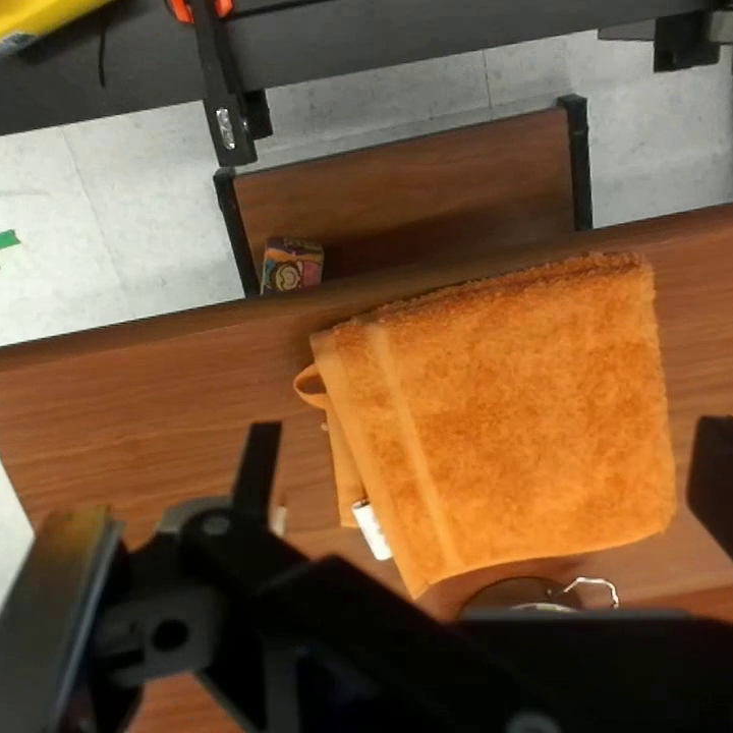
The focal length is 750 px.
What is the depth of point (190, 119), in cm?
107.7
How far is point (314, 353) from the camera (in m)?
0.398
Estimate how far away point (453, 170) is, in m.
1.048
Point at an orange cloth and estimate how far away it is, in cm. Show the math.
Position in the image: (495, 380)
Endpoints: (354, 462), (663, 384)
Apparent size = √((663 − 354)² + (462 − 384)²) = 319 px
Physical size ≈ 17.6 cm
Depth = focal length × physical size ÷ apparent size = 750 × 17.6 ÷ 319 = 41.4 cm
